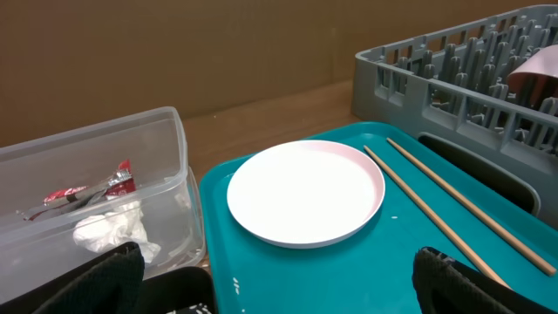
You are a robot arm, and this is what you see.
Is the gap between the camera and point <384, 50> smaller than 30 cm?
No.
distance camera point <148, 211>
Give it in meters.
Roughly 0.246 m from the viewpoint.
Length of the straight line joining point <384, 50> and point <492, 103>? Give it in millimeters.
The distance is about 246 mm.
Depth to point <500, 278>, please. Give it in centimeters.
23.5 cm, roughly.
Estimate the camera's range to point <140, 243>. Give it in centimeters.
Around 26.3 cm.
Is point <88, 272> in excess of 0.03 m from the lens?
Yes.
